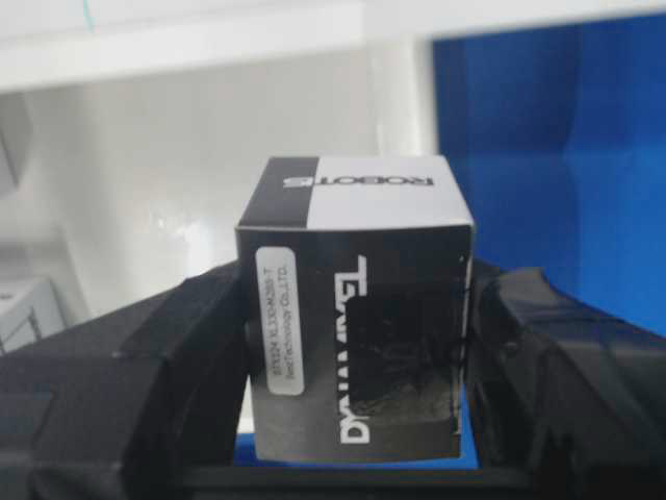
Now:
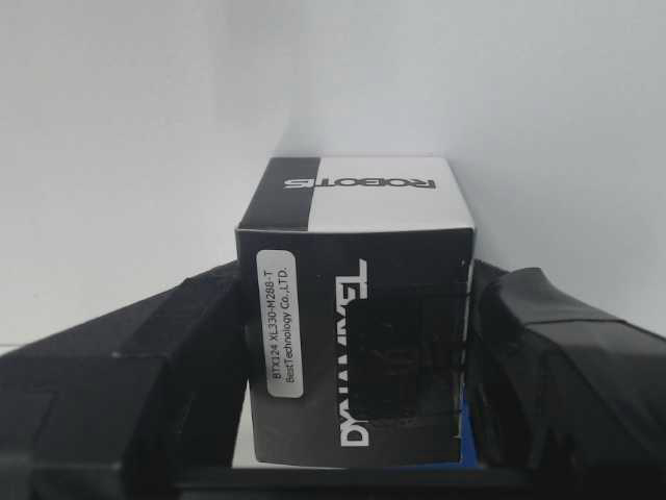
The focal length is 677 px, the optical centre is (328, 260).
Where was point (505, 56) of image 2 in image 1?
out of view
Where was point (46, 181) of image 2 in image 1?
out of view
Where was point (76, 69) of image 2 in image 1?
out of view
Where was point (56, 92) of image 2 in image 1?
out of view
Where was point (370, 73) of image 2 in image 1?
out of view
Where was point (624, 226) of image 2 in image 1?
out of view
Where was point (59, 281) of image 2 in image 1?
out of view
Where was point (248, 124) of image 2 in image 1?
out of view
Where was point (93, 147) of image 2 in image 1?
out of view
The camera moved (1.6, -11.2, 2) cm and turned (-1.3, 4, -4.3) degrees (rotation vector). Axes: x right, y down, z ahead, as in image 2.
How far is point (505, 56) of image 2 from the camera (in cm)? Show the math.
In image 1: out of view, so can't triangulate
Estimated depth ≈ 16.5 cm
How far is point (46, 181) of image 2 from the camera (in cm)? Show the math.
In image 1: out of view, so can't triangulate
Estimated depth ≈ 18.8 cm
